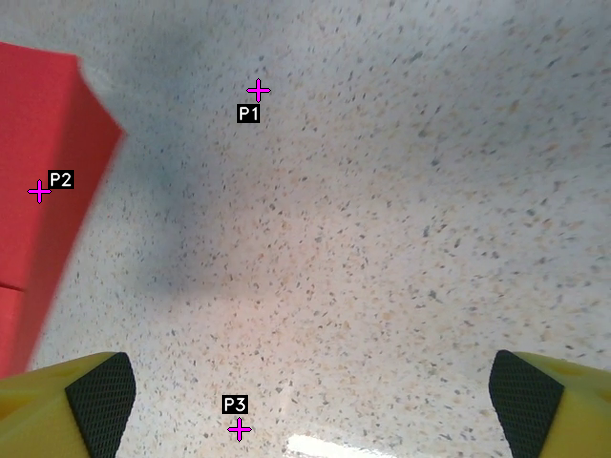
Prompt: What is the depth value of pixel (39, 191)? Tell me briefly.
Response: Roughly 14.8 cm from the viewpoint.

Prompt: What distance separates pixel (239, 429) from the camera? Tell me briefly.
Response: Estimated at 23.9 cm.

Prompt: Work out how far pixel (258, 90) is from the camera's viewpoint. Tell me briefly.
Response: Around 25.6 cm.

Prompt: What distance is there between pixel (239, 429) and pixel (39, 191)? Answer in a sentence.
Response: I get 18.2 cm.

